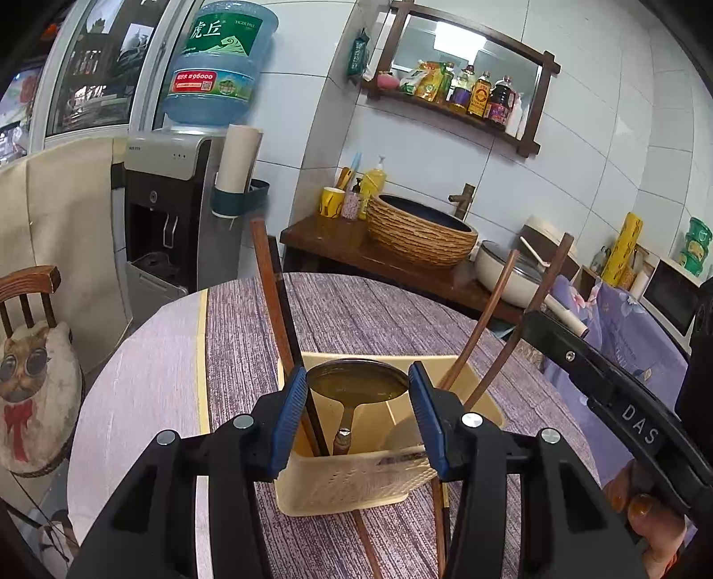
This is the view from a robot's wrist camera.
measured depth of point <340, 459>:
10.8 centimetres
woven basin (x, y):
<419, 236>
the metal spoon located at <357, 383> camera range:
11.9 centimetres
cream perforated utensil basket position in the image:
<352, 486>
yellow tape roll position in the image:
not in frame
